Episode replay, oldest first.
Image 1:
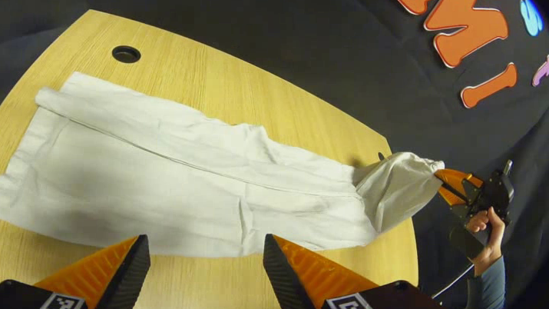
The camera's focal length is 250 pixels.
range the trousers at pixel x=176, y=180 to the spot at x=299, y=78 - 50.3 centimetres
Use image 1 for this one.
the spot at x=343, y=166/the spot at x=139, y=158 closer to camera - The spot at x=139, y=158
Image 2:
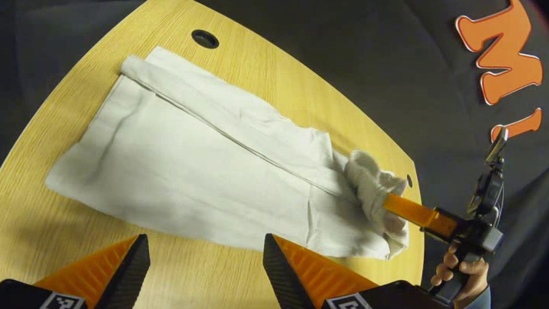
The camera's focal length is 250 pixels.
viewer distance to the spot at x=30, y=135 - 14.8 centimetres
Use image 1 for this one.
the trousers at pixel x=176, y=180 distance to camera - 30.5 centimetres
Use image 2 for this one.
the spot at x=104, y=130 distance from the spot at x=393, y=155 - 88.5 centimetres
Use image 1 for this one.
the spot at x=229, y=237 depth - 30.9 centimetres
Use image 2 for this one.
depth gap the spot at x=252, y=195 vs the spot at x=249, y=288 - 5.7 centimetres
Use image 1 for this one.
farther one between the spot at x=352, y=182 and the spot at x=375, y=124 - The spot at x=375, y=124
